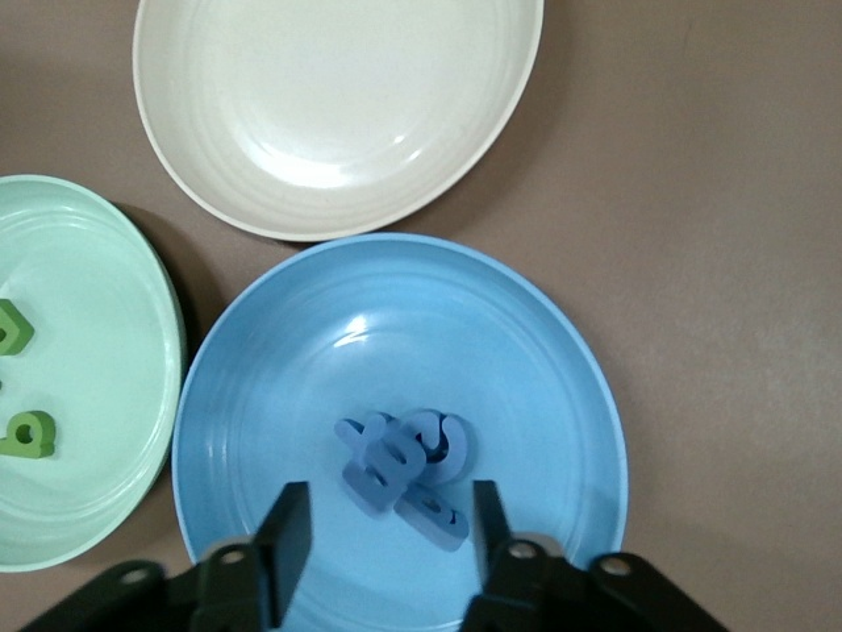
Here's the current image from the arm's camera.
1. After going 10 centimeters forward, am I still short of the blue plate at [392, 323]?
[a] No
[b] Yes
a
